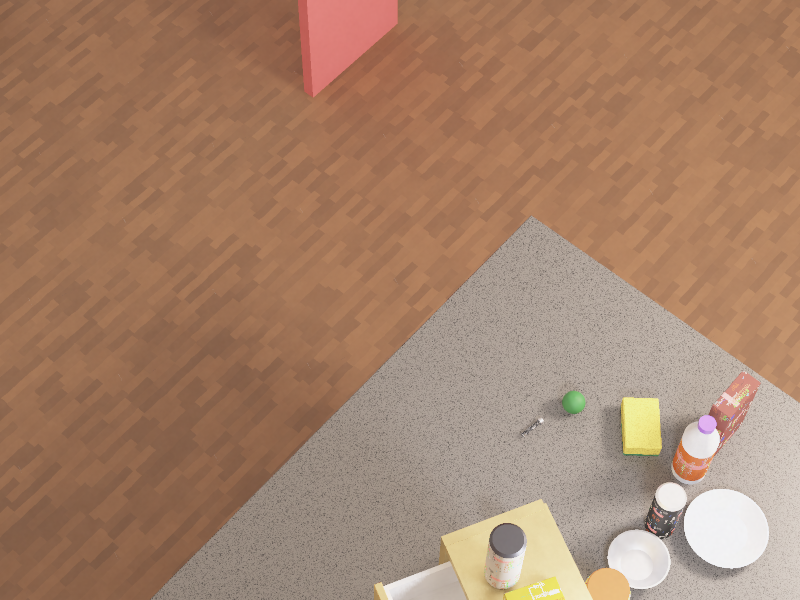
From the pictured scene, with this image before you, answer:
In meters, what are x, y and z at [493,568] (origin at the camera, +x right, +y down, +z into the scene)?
(0.134, 0.384, 2.162)

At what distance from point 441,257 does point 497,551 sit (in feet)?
5.50

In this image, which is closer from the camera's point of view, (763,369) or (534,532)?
(534,532)

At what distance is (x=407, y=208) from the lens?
379.9cm

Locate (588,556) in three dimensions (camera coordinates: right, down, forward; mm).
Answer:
(330, 449, 2643)

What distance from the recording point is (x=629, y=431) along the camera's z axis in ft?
8.95

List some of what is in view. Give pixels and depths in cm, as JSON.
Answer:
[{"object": "bowl", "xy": [639, 558], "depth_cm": 263.8}, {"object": "can", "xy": [505, 555], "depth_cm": 210.9}]

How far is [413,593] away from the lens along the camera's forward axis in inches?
91.24

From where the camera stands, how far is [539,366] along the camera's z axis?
2834mm

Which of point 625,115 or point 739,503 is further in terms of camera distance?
point 625,115

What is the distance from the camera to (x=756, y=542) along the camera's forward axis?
8.677ft

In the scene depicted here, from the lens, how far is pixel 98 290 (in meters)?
3.67

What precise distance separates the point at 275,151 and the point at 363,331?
579 mm

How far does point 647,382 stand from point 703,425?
0.26 meters

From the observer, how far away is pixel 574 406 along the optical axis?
2.75 m

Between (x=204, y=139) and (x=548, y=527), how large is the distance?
6.362ft

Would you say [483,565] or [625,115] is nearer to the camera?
[483,565]

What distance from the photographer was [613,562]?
103.19 inches
